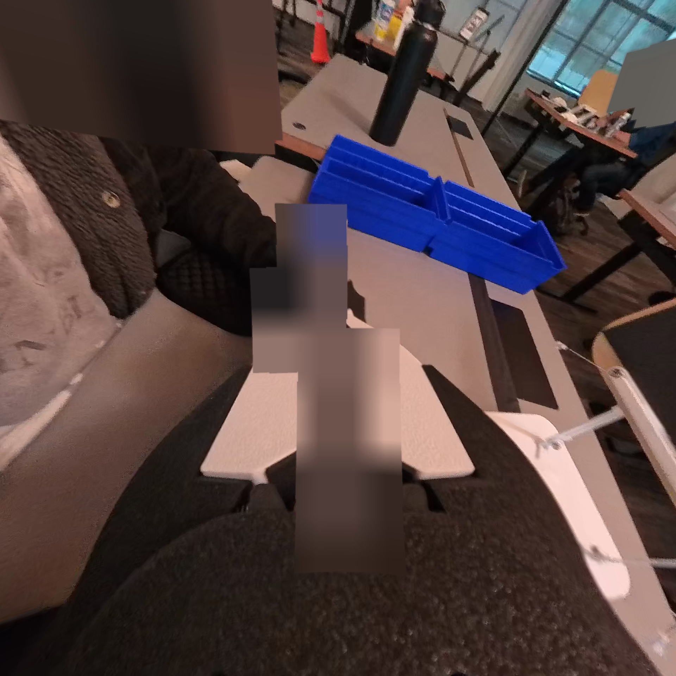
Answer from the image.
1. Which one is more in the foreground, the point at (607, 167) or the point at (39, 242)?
the point at (39, 242)
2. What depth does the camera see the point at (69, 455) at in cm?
approx. 27.0 centimetres
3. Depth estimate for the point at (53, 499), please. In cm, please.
approx. 24.9 centimetres
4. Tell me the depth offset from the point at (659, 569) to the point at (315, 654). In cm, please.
approx. -113.2 centimetres
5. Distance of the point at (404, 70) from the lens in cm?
approx. 71.7 centimetres
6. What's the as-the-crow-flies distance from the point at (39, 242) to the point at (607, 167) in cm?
approx. 414.7 centimetres
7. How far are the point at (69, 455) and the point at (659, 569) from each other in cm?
approx. 200.5 centimetres
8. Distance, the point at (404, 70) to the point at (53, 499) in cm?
approx. 103.2 centimetres
